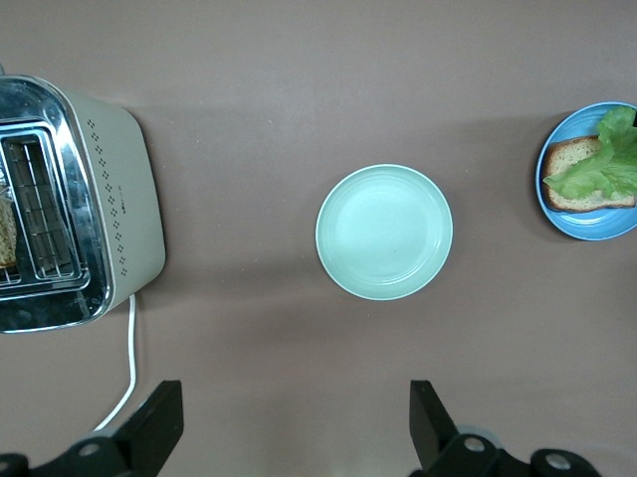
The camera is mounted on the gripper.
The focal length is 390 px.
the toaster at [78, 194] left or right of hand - left
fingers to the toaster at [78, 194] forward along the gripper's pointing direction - 21 centimetres
